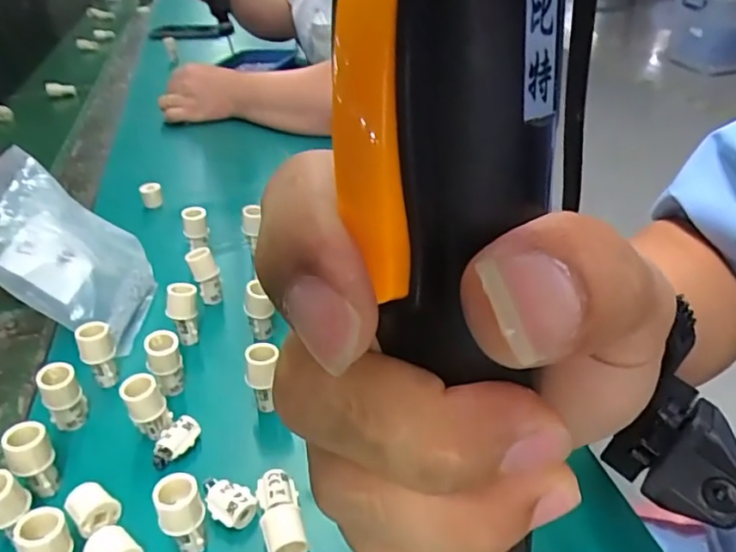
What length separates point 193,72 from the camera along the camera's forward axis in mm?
738

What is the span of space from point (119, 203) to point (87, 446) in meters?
0.318

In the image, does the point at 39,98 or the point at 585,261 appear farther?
the point at 39,98

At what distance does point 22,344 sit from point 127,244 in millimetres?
99

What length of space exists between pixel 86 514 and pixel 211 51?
1015 millimetres

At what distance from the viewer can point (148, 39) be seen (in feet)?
3.796

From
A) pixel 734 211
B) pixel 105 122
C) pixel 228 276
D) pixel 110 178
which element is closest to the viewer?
pixel 734 211

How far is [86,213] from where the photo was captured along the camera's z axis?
0.424 meters

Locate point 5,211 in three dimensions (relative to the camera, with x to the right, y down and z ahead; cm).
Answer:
(-23.5, -4.2, 36.9)

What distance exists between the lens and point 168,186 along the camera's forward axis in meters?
0.605

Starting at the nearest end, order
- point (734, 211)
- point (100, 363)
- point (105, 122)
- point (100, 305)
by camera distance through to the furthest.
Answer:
point (734, 211) → point (100, 363) → point (100, 305) → point (105, 122)

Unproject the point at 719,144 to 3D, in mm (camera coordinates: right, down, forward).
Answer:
(176, -66, 284)

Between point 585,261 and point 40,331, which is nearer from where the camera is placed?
point 585,261

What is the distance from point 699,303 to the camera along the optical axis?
292 millimetres

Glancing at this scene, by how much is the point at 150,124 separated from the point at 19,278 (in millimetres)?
446

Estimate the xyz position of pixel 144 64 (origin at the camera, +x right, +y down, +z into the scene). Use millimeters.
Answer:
(-400, -380, 1019)

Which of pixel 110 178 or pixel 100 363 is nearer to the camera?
pixel 100 363

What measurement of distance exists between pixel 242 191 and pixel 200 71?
26.9 centimetres

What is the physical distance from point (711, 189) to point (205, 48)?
1030 mm

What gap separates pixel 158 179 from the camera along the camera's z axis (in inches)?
24.57

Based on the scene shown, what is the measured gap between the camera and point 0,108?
83.4cm

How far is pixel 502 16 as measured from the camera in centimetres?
8.1

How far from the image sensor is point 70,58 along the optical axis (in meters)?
1.200
